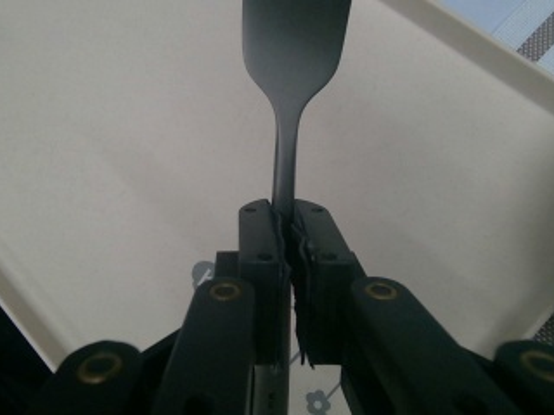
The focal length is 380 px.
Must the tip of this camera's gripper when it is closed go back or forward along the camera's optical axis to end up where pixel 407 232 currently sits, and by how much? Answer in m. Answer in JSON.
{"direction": "forward", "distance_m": 0.078}

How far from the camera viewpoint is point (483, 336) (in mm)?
179

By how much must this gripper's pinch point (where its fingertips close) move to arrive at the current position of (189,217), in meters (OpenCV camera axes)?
(-0.047, -0.001, 0.087)

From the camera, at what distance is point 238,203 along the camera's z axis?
0.655 ft

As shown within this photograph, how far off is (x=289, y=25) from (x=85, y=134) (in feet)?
0.546

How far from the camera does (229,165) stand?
0.204 m

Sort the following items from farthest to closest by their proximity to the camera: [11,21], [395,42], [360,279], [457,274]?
[11,21] > [395,42] > [457,274] > [360,279]

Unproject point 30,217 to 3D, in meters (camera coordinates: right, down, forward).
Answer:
(-0.143, 0.005, 0.207)

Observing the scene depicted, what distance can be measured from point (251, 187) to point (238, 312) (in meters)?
0.139

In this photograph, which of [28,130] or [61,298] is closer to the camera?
[61,298]

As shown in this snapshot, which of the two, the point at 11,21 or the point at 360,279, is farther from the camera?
the point at 11,21

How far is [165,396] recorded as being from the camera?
4.7 centimetres

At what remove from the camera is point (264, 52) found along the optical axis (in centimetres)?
9.7

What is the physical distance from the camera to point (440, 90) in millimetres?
203

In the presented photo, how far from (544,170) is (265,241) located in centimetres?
17.0

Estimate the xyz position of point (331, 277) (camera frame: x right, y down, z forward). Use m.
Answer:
(0.011, 0.014, 0.078)

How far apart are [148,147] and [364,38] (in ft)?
0.445

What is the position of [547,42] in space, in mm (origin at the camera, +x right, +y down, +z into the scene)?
(139, -86, 205)

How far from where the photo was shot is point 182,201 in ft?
0.662

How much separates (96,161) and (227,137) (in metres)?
0.078

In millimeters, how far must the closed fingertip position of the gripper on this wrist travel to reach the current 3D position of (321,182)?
91

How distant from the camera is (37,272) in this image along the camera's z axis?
20.0 centimetres

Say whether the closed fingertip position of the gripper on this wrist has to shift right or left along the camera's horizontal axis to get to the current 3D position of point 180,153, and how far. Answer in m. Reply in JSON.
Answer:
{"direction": "left", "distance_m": 0.054}

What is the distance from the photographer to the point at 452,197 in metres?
0.192

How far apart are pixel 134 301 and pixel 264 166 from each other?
0.326 ft

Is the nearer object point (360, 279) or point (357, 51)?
point (360, 279)

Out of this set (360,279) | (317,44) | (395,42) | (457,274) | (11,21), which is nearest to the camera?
(360,279)
